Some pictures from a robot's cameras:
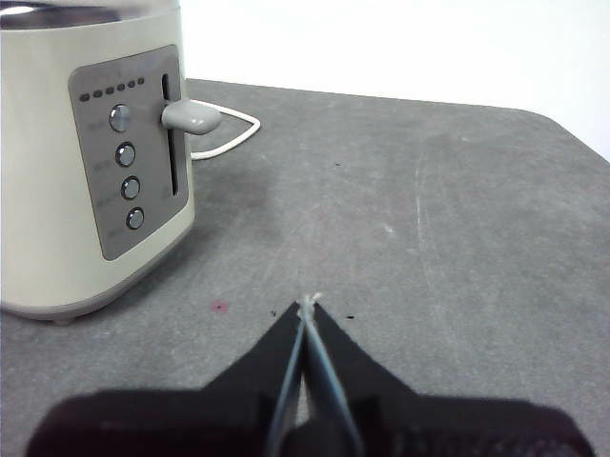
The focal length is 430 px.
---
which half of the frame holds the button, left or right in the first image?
left
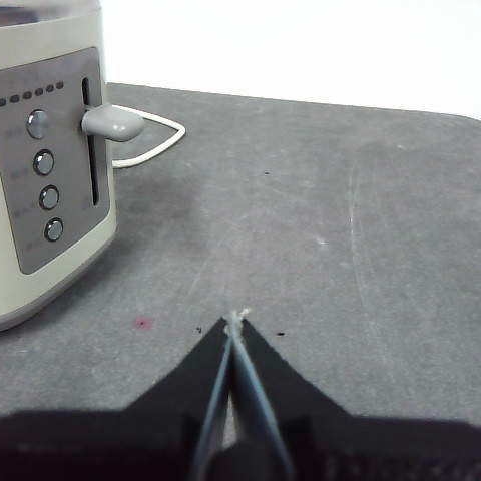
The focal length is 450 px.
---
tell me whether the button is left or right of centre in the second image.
left
